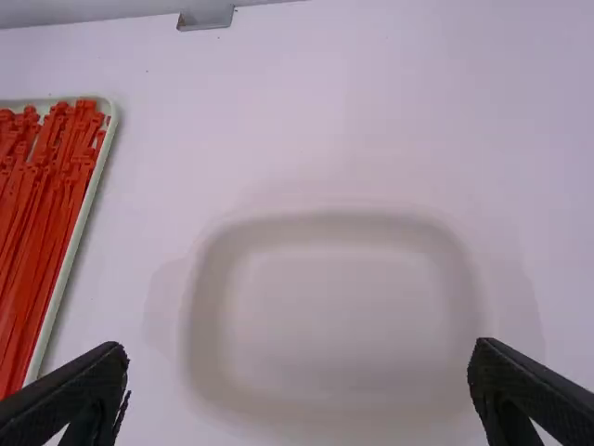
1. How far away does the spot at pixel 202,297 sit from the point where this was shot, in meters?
Around 0.252 m.
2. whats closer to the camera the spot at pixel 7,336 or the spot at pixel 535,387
The spot at pixel 535,387.
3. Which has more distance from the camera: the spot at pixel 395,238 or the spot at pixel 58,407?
The spot at pixel 395,238.
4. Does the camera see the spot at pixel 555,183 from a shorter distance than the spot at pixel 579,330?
No.
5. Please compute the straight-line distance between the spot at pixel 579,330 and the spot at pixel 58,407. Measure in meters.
Around 0.280 m.
